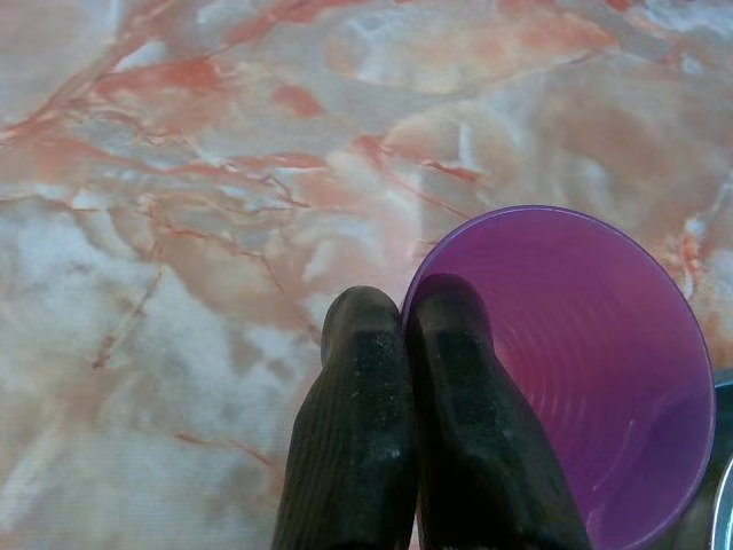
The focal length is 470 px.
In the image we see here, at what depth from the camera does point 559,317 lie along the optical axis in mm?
130

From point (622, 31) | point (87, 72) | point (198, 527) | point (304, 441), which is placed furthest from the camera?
point (622, 31)

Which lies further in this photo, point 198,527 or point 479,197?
point 479,197

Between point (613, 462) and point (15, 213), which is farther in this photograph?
point (15, 213)

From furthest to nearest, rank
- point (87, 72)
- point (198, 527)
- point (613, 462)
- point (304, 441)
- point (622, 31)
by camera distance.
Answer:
point (622, 31)
point (87, 72)
point (198, 527)
point (613, 462)
point (304, 441)

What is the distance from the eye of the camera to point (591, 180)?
247 millimetres

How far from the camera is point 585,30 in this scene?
0.308m

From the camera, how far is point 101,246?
0.613 ft

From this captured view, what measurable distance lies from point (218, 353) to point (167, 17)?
196mm

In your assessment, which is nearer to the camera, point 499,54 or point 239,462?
point 239,462

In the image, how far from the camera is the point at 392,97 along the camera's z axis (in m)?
0.250

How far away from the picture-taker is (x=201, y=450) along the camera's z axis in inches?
6.29

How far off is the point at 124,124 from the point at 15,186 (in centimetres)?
5.3

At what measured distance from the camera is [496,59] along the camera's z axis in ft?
0.914

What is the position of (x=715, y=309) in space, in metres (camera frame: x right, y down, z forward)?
(0.170, 0.018, 0.223)

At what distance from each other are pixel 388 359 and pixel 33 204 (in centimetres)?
19.5

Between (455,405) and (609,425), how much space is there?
78 mm

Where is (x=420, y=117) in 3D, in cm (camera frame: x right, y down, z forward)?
(2.7, -8.5, 24.6)

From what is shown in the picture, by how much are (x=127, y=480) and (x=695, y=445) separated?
0.538 feet

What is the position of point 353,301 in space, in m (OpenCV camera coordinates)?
(-0.003, 0.005, 0.087)

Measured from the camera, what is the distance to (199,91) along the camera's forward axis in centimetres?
23.1

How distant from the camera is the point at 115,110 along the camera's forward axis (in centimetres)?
21.8

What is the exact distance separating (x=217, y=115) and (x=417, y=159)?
0.103 m
